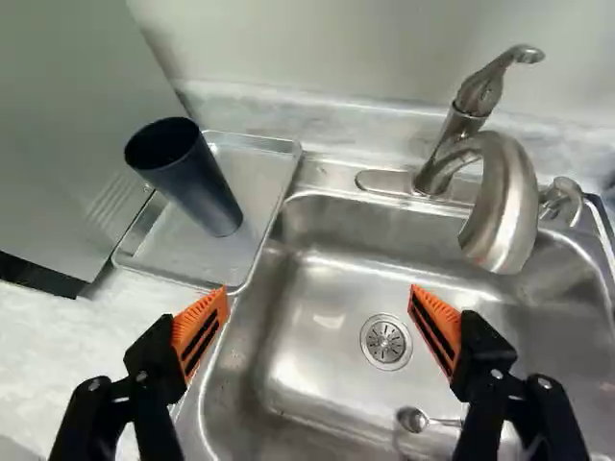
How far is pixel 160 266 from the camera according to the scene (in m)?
0.374

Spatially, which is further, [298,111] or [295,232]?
[295,232]

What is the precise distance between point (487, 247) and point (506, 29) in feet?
1.064

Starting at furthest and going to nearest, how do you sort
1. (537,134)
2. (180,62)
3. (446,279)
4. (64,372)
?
(446,279) > (180,62) > (537,134) > (64,372)

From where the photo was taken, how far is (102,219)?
332mm

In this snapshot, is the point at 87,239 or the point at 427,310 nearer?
the point at 427,310

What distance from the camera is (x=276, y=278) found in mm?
477

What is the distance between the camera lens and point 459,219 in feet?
1.322

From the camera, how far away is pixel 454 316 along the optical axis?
13.6 cm

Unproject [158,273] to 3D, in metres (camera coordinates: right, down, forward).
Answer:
(-0.254, 0.055, 0.366)

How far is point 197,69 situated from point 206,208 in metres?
0.312

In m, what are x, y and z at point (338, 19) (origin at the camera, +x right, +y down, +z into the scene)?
(0.031, -0.313, 0.324)

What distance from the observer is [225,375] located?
325mm

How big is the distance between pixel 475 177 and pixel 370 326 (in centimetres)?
37.3

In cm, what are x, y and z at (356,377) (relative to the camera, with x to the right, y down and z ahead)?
(8.3, 29.0, 47.9)

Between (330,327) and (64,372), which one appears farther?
(330,327)

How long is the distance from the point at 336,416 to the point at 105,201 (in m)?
0.545

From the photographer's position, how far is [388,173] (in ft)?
1.435

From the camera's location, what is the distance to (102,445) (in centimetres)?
8.8

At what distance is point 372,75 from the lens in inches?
14.89

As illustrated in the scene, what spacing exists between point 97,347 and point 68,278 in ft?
0.345

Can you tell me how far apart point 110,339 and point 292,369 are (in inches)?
12.60

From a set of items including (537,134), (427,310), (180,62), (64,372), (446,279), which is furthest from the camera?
(446,279)
